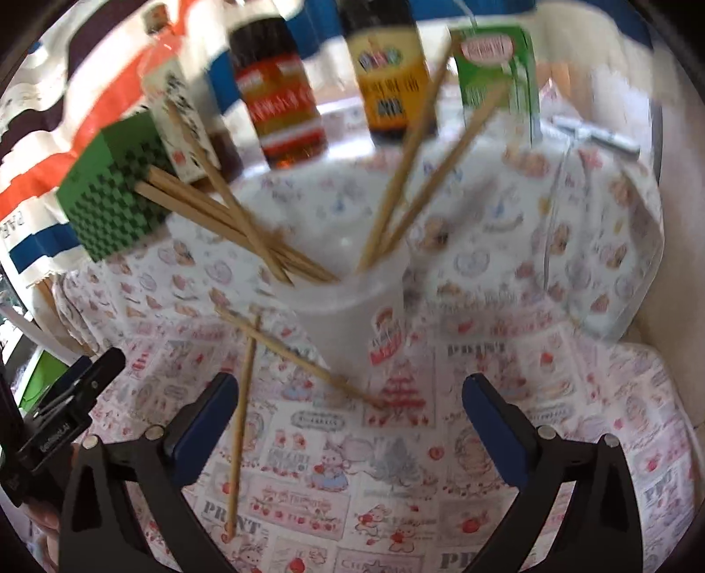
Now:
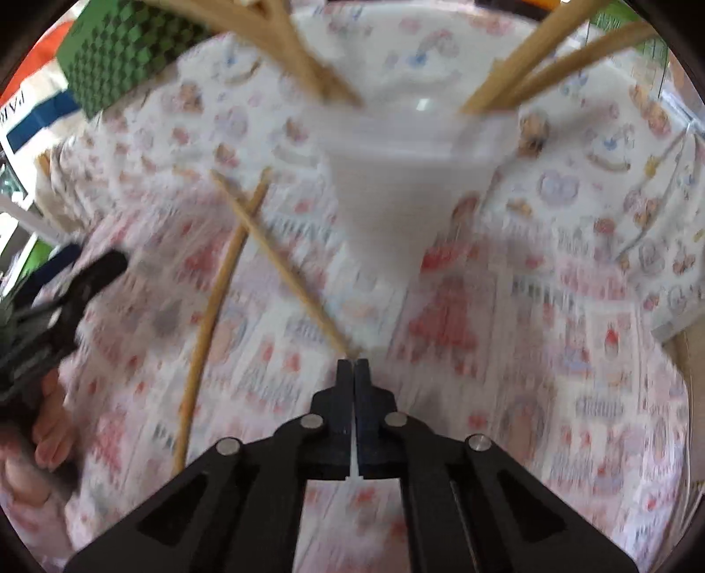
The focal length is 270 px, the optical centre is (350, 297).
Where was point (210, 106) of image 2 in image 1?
[199, 259]
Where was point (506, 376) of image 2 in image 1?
[452, 417]
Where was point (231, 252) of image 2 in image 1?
[241, 374]
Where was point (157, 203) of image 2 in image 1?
[168, 337]
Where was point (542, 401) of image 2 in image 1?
hidden
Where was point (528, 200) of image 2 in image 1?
[453, 280]
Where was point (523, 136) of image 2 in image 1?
[429, 237]
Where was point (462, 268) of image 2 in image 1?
[407, 352]
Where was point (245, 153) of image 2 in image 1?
[233, 294]
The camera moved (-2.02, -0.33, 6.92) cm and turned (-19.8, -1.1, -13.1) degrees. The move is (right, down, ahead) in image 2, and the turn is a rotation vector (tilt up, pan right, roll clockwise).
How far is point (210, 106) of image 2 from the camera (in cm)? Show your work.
Same point in image 1: (199, 259)
Lens distortion: too large to triangulate
Depth by eye ≈ 16.1 cm
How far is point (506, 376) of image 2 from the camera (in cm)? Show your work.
Same point in image 1: (452, 417)
Lens distortion: too large to triangulate
Depth by eye ≈ 12.1 cm
